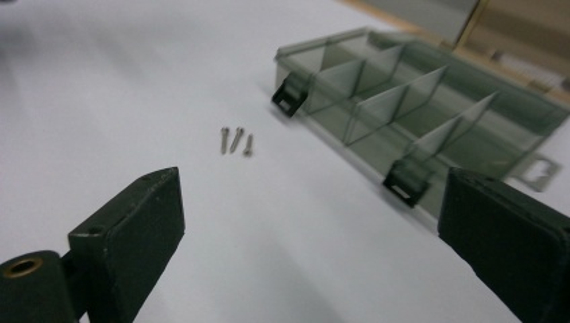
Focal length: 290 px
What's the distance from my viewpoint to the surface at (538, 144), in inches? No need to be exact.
Roughly 8 inches

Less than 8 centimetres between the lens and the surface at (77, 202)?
No

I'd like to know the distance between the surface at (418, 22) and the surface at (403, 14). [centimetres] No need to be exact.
Roughly 8 centimetres

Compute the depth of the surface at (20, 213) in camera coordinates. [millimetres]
Roughly 167 millimetres

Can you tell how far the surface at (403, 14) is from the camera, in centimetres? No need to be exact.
Roughly 136 centimetres

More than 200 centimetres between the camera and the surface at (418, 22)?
No

